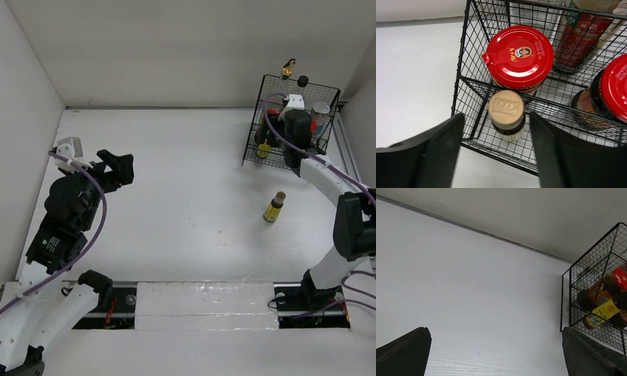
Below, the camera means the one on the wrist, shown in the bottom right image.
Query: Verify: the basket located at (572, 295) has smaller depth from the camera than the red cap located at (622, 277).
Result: nope
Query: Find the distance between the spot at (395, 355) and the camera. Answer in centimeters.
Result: ~9.7 centimeters
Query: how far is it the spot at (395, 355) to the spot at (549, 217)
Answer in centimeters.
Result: ~68.5 centimeters
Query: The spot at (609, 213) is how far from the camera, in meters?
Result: ~0.728 meters
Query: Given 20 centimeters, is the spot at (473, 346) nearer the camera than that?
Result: nope
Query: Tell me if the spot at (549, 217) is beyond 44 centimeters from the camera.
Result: yep
